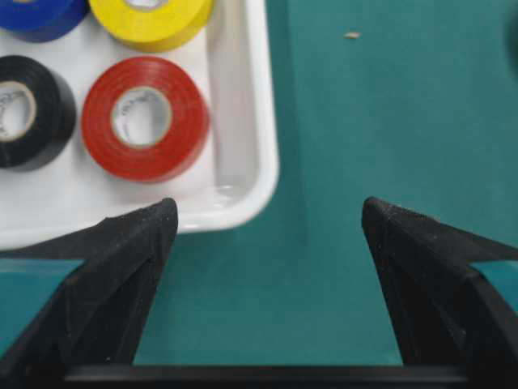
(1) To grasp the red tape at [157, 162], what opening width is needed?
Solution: Something like 2.9 inches.
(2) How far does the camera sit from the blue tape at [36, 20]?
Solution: It's about 12.4 inches away.
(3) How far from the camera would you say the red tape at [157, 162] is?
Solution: About 11.7 inches.
